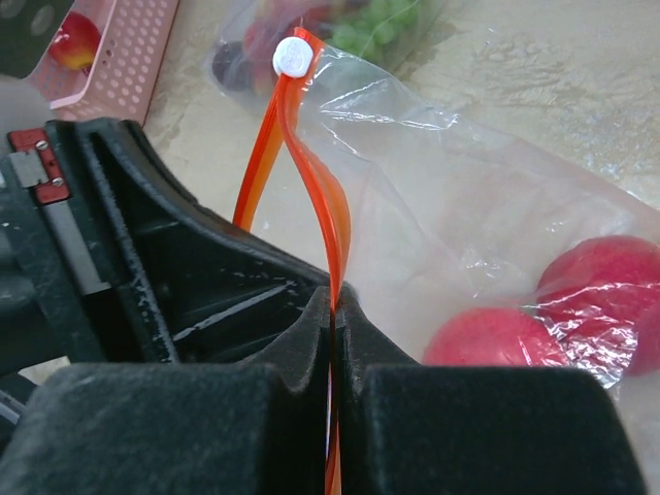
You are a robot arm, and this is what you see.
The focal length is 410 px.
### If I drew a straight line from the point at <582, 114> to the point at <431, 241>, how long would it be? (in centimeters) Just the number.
14.1

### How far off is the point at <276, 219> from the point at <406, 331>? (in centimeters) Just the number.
16.4

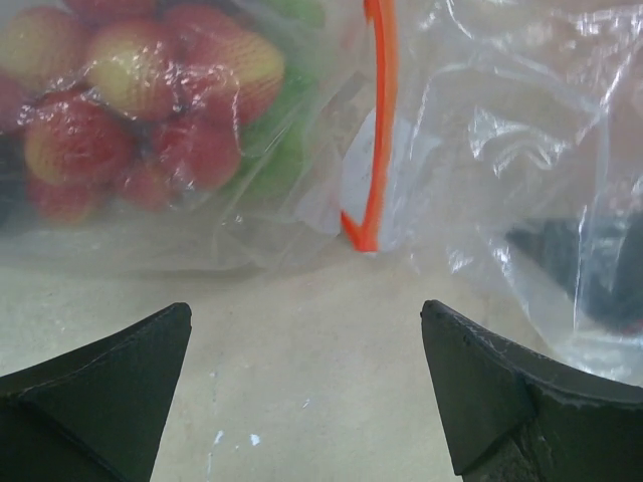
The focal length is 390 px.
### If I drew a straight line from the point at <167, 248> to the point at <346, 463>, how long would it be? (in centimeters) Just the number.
17.8

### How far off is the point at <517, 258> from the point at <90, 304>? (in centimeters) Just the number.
30.2

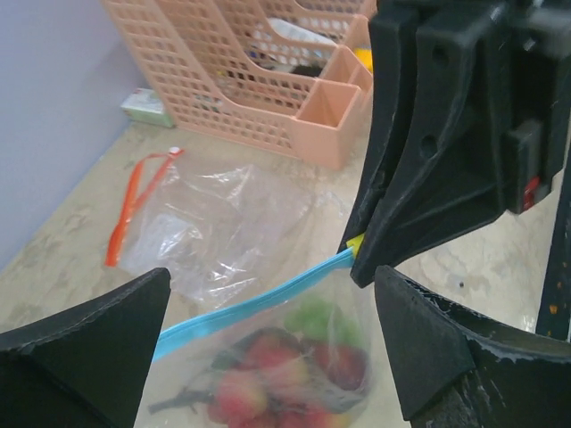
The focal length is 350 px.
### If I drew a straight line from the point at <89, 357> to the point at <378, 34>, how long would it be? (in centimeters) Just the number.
14.7

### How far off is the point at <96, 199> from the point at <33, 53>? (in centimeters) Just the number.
22.7

